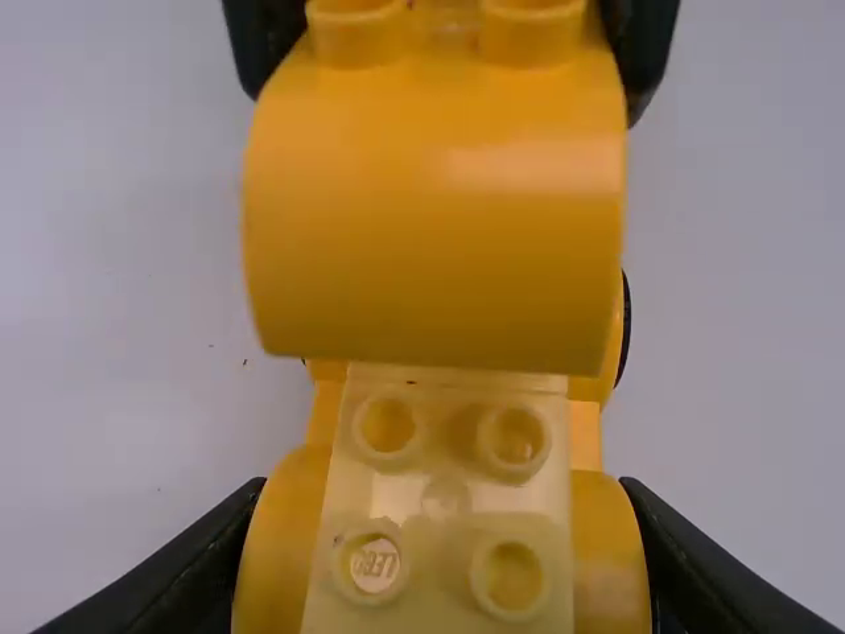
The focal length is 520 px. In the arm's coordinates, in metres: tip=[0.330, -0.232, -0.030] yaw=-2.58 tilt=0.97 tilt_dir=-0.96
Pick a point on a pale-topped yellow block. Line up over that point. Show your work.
Pale-topped yellow block: pixel (441, 498)
Going straight down, the gripper lands at: (436, 509)
Offset right in the picture ≈ 0.003 m
Offset up in the picture ≈ -0.004 m
Picture right, in the arm's axes = (cos(yaw), sin(yaw)) = (cos(-2.58), sin(-2.58)) = (-0.846, -0.533)
Picture up, in the arm's axes = (-sin(yaw), cos(yaw)) = (0.533, -0.846)
Move = offset right × picture right + offset up × picture up = 0.003 × (-0.846, -0.533) + (-0.004) × (0.533, -0.846) = (-0.005, 0.002) m
Goal = tip + move = (0.330, -0.232) + (-0.005, 0.002) = (0.325, -0.230) m
Distance to move = √((-0.005)² + 0.002²) = 0.005 m
Lined up before the move (within 0.02 m)? 0.005 < 0.02, so yes
